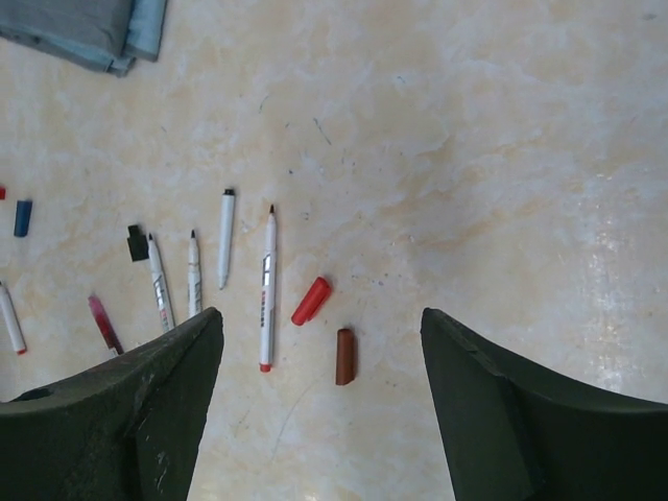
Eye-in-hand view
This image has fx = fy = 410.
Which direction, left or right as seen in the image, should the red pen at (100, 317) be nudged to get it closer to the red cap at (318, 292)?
Right
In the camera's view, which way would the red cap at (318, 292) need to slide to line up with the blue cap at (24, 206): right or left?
Left
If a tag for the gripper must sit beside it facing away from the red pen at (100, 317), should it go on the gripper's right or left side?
Right
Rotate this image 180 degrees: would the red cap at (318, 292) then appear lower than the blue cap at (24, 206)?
No
